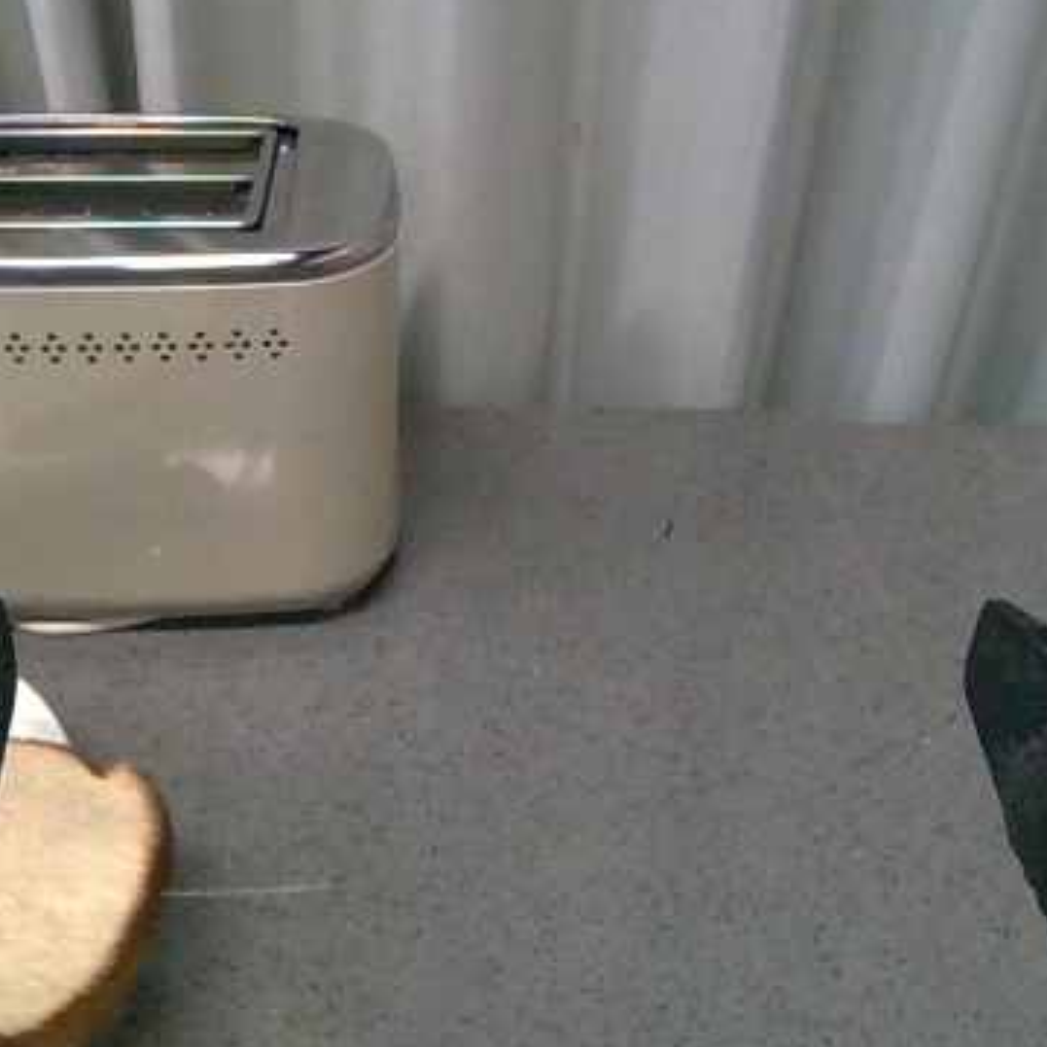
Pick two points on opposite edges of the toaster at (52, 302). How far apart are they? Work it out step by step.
Real span ≈ 22.0 cm
Edge pixels: (52, 115), (52, 616)
Span in the image = 616 - 115 = 501 px
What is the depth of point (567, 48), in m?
0.60
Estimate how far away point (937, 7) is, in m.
0.56
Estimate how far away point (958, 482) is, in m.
0.60
